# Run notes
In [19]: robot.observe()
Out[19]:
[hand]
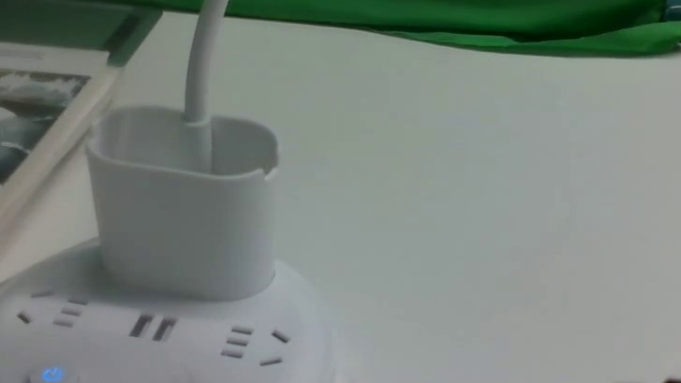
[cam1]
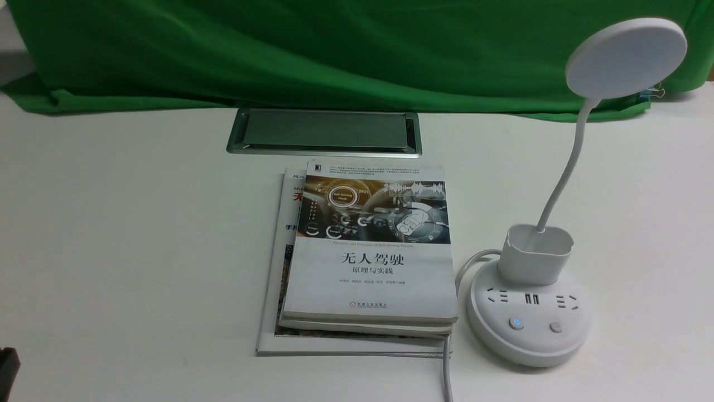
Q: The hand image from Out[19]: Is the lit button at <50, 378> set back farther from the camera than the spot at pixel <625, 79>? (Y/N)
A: N
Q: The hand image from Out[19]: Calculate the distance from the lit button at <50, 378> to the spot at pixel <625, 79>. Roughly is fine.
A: 453 mm
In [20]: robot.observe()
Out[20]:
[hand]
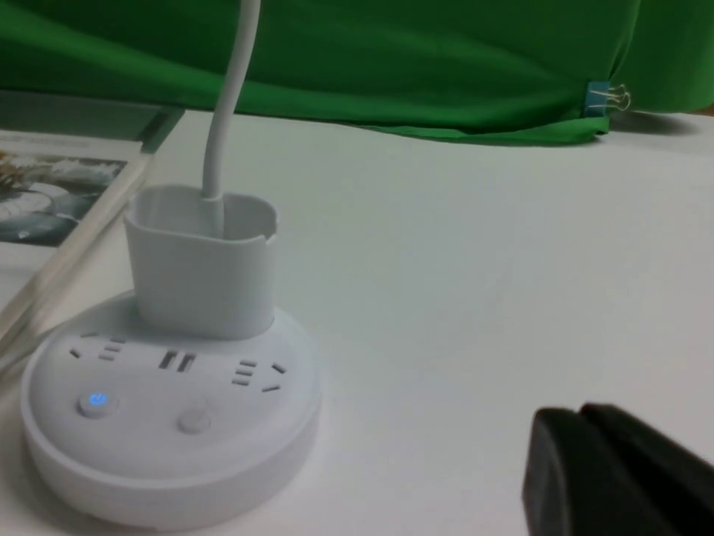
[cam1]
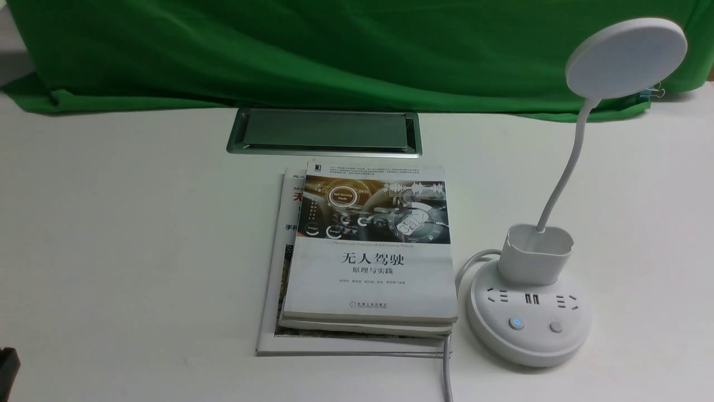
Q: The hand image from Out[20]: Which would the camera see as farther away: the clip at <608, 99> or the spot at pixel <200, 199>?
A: the clip at <608, 99>
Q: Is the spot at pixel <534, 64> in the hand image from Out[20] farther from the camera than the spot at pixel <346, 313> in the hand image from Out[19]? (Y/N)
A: Y
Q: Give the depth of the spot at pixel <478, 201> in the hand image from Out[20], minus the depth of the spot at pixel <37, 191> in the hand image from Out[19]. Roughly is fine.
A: 105 mm
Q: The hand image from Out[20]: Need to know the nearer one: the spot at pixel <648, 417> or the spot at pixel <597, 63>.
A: the spot at pixel <648, 417>
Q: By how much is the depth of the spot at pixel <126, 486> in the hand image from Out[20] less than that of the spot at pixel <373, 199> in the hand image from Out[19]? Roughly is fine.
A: 191 mm
